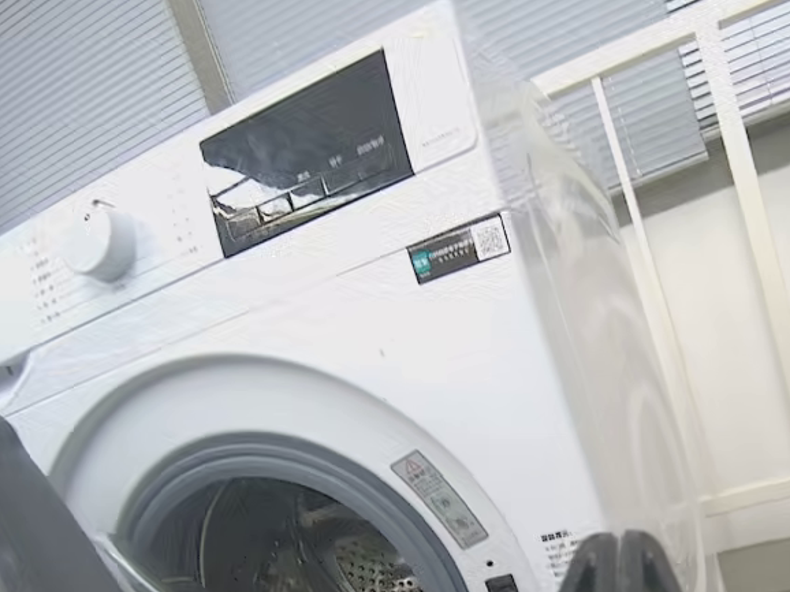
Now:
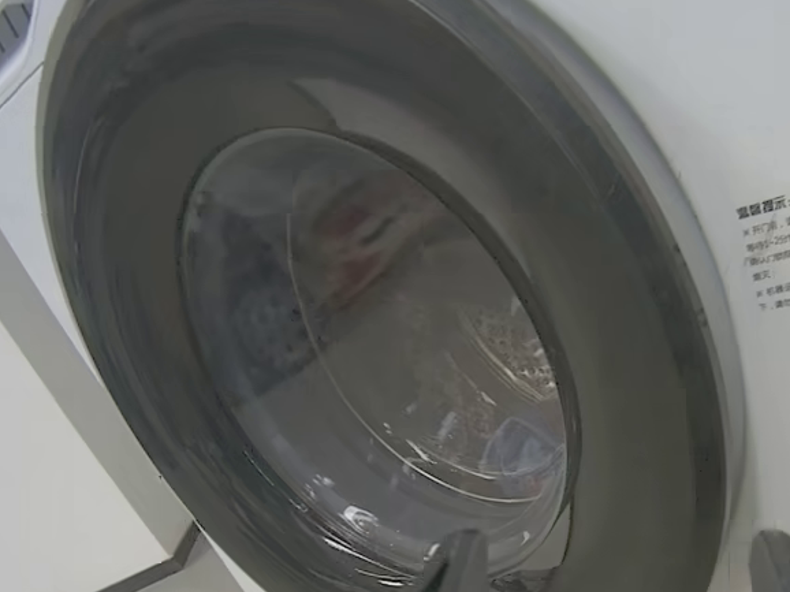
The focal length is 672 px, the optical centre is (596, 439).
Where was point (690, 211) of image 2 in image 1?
[509, 529]
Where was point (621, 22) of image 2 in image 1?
[464, 427]
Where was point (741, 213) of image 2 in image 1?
[538, 533]
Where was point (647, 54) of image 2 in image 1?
[479, 445]
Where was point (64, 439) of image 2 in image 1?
out of view
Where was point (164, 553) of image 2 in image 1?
out of view
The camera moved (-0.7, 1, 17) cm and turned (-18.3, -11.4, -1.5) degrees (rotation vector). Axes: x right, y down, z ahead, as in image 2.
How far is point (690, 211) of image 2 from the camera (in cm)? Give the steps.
In image 1: (509, 529)
Lens distortion: small
With the camera's turn undone = (509, 529) rotated by (18.3, 11.4, 1.5) degrees = (645, 311)
Disparity in y = 311 - 211 = 100 px
Pixels from centre = 311 - 439 = -128 px
Depth = (focal length · move down - pixels from centre · move ahead) / disparity = (672 · 1 - (-128) · 17) / 100 = (672 - (-2176)) / 100 = 2848 / 100 = 28.5 cm
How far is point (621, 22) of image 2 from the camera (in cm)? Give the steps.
In image 1: (464, 427)
Lens distortion: small
With the camera's turn undone = (464, 427) rotated by (18.3, 11.4, 1.5) degrees = (600, 203)
Disparity in y = 203 - 22 = 181 px
Pixels from centre = 203 - 439 = -236 px
Depth = (focal length · move down - pixels from centre · move ahead) / disparity = (672 · 1 - (-236) · 17) / 181 = (672 - (-4012)) / 181 = 4684 / 181 = 25.9 cm
